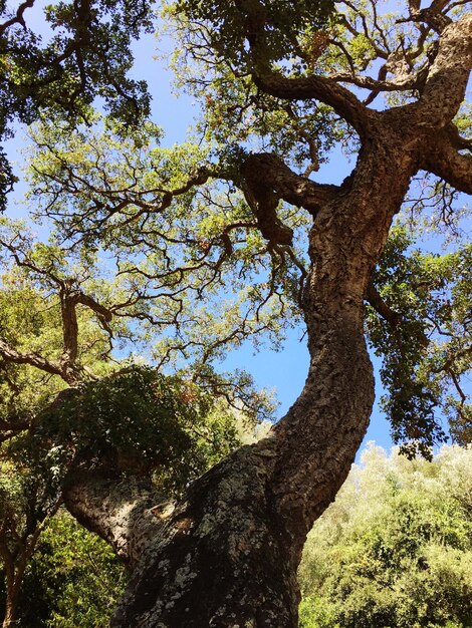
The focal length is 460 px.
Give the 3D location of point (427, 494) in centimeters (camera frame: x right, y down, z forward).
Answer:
(805, 758, 1922)

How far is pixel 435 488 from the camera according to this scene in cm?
1948

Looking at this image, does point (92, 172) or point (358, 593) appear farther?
point (358, 593)

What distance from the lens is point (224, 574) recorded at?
6.88ft

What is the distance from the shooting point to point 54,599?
390 inches

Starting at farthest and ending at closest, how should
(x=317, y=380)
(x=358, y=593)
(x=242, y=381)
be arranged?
(x=358, y=593) → (x=242, y=381) → (x=317, y=380)

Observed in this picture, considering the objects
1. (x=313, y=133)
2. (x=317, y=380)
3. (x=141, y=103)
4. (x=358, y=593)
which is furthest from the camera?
(x=358, y=593)

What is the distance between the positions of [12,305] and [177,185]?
16.8 feet

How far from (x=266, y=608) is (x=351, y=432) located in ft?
4.88

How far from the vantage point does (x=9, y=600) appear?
8938mm

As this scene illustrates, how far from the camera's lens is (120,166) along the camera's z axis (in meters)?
9.84

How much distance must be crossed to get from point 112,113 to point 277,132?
3.16 meters

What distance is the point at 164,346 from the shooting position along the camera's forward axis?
497 inches

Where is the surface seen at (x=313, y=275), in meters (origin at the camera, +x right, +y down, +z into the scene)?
(0.74, -0.37, 4.36)

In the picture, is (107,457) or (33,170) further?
(33,170)

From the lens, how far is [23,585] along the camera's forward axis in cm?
1032

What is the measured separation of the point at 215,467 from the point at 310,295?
201cm

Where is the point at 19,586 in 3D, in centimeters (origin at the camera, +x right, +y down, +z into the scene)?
(-434, 546, 916)

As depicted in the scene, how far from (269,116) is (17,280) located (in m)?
7.27

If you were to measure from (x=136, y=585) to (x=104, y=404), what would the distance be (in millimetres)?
2854

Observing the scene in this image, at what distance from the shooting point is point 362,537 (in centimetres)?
1603

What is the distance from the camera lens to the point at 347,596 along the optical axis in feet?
48.1

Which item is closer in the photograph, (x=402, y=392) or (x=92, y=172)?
(x=402, y=392)
